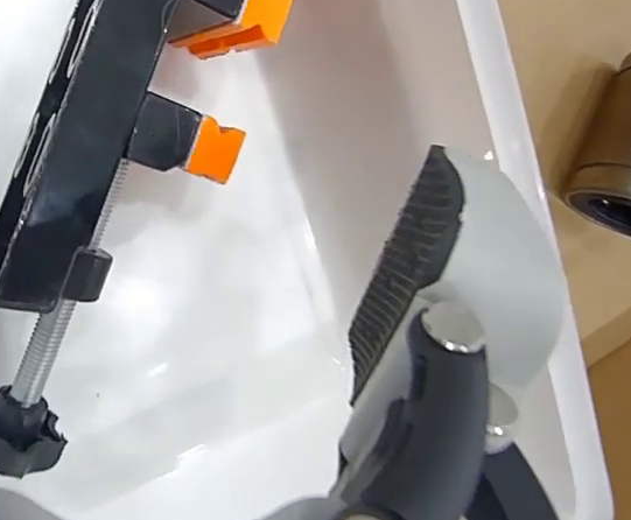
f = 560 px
the camera and the spot at pixel (188, 68) less than 20 inches apart? yep
the camera and the spot at pixel (301, 166) less than 20 inches apart? yep
the camera and the spot at pixel (214, 345) less than 20 inches apart? yep
the camera and the spot at pixel (521, 2) less than 15 inches apart? yep
the camera and the spot at pixel (332, 379) less than 5 inches apart? nope
the camera and the spot at pixel (521, 138) less than 3 inches apart? nope
